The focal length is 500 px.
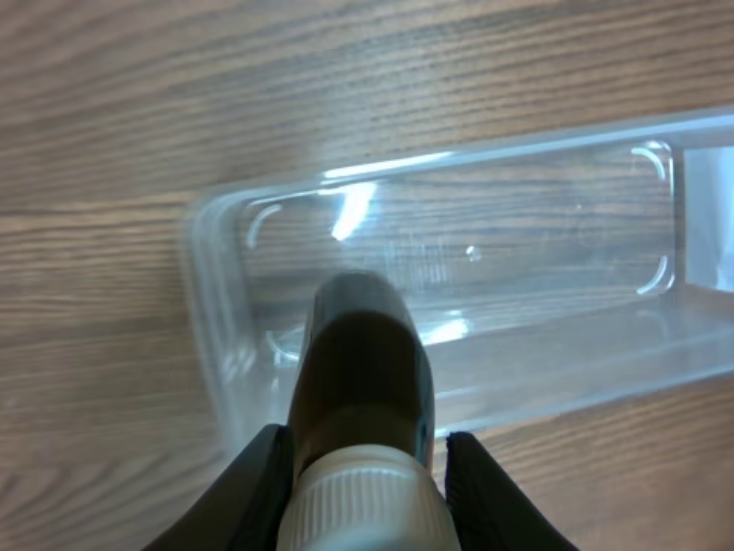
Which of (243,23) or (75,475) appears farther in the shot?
(75,475)

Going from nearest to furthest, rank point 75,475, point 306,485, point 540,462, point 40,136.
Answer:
1. point 306,485
2. point 40,136
3. point 75,475
4. point 540,462

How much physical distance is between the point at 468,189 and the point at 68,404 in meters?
0.286

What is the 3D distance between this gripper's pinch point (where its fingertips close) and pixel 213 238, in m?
0.232

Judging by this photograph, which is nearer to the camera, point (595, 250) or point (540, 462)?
point (595, 250)

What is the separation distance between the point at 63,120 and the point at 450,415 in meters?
0.303

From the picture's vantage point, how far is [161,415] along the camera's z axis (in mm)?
316

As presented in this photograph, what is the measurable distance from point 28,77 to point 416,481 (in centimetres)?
30.8

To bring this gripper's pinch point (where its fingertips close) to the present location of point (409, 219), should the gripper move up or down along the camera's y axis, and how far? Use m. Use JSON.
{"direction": "up", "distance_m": 0.069}

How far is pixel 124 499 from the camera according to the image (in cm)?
32.2

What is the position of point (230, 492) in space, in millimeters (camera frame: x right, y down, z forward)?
(-19, 29, 67)

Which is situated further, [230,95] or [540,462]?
[540,462]

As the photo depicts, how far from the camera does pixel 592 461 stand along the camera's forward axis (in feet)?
1.224

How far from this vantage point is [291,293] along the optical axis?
31.4 centimetres

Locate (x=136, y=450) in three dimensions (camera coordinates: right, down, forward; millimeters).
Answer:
(-148, 113, 318)

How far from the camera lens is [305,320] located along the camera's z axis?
319 mm

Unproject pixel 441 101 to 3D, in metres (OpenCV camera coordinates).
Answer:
(0.046, -0.107, 0.307)

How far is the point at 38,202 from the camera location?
0.282 metres

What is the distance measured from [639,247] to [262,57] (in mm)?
279

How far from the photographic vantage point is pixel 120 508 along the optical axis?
1.060 ft

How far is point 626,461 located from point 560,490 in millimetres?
56

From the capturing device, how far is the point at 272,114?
0.293 m

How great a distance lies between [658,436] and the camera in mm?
378

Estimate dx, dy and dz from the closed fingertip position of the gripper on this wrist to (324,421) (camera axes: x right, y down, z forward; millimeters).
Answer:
(-7, -6, 1)

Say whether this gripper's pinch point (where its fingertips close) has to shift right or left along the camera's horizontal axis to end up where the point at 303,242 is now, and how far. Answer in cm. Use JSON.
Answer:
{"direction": "left", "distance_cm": 3.8}

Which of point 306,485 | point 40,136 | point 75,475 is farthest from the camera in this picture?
point 75,475

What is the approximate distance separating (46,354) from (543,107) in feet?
1.130
